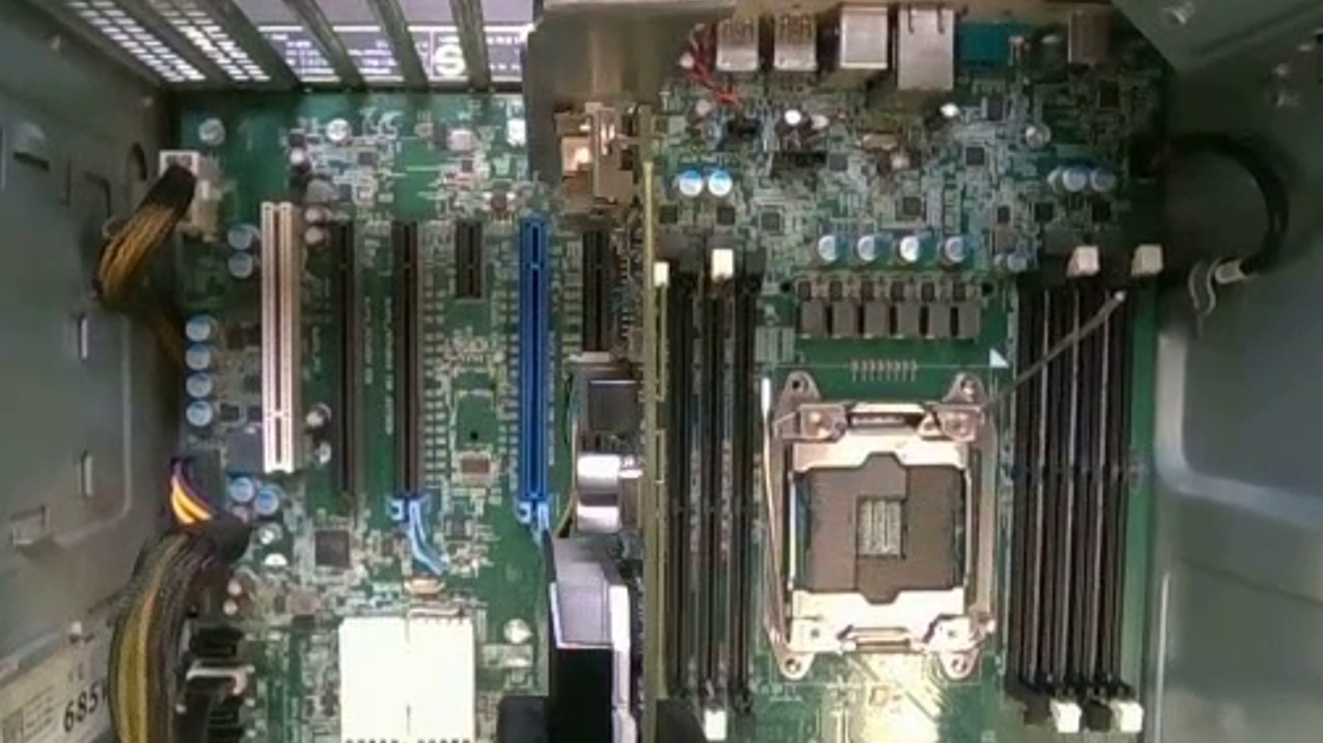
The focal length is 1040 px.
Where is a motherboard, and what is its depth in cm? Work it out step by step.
Position in the image: (885, 263)
Endpoints: (185, 421), (1148, 448)
Size in pixels = sqrt((1148 - 185)^2 + (448 - 421)^2) = 963 px
True size ≈ 31.6 cm
Depth = focal length * true size / size in pixels = 1040 * 31.6 / 963 = 34.1 cm
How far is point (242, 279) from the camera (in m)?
0.34
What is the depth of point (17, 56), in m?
0.24
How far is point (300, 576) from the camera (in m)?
0.34
